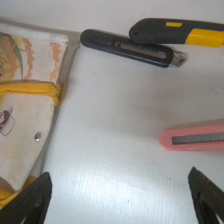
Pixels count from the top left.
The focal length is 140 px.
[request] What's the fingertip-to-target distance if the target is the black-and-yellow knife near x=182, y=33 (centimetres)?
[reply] 18cm.
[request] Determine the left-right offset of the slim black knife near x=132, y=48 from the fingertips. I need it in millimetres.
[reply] Right by 21mm.
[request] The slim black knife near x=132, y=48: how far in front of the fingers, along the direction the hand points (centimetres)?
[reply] 16cm.
